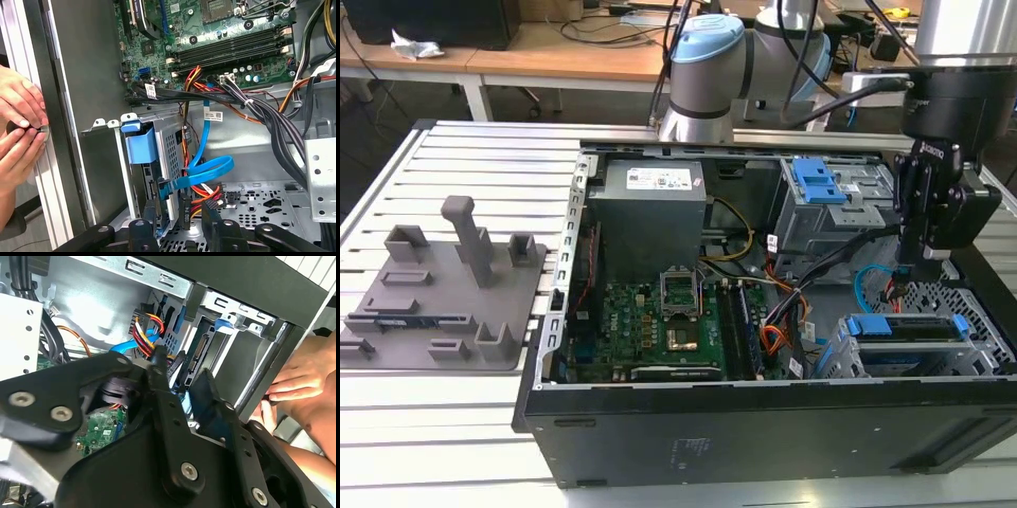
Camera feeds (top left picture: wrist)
In this image, the depth of the point at (141, 211) is roughly twenty-one centimetres.
Relative to the camera, the black connector near (184, 210) sits at a depth of sixteen centimetres.
The z-distance from the camera to the point at (121, 85) is thirty-three centimetres.
As the crow flies, the point at (141, 211) to the black connector near (184, 210) is seven centimetres.
